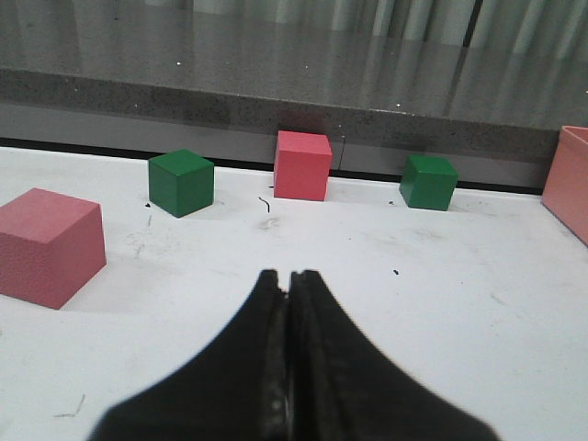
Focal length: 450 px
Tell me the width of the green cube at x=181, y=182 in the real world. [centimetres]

approx. 6.4cm

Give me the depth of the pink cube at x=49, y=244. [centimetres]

approx. 30.4cm

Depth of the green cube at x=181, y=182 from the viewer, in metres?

approx. 0.441m

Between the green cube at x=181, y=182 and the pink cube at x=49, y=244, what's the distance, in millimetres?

approx. 154mm

